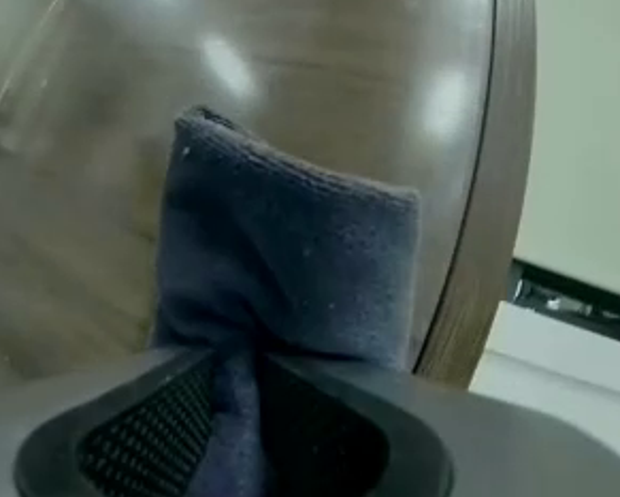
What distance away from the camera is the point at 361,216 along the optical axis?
89 mm

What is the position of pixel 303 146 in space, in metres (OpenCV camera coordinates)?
(-0.002, -0.036, 0.110)

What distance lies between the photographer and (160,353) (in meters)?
0.090

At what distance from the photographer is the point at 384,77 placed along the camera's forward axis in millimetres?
104

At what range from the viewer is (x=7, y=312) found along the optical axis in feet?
0.419

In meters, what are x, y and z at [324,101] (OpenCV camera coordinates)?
(0.007, -0.052, 0.108)

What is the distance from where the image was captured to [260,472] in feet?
0.339

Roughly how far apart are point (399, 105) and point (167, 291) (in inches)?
3.97

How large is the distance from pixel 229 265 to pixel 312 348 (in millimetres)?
36

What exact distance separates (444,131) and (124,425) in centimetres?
12.2

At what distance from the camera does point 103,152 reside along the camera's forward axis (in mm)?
127

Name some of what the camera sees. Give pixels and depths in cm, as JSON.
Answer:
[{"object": "blue cloth", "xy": [288, 239], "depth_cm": 9.3}]

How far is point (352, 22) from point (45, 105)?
192mm

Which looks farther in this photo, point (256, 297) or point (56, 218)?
point (56, 218)

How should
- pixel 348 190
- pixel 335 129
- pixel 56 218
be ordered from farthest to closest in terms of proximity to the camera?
1. pixel 56 218
2. pixel 335 129
3. pixel 348 190

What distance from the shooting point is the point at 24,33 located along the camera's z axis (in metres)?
0.178

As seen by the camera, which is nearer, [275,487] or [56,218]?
[275,487]

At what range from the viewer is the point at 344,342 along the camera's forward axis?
9.7 centimetres
